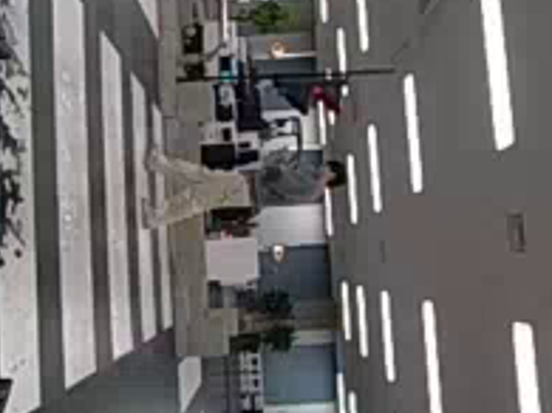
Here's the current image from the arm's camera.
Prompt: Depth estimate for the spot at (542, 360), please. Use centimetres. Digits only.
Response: 385.6

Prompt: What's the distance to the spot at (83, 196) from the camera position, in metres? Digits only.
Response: 3.479

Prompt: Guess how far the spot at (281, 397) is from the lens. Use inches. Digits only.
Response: 544.3

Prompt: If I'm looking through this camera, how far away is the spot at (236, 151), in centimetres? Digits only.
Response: 953.4

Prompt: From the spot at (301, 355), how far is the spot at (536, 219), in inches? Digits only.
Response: 422.0

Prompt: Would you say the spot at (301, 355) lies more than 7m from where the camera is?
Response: yep

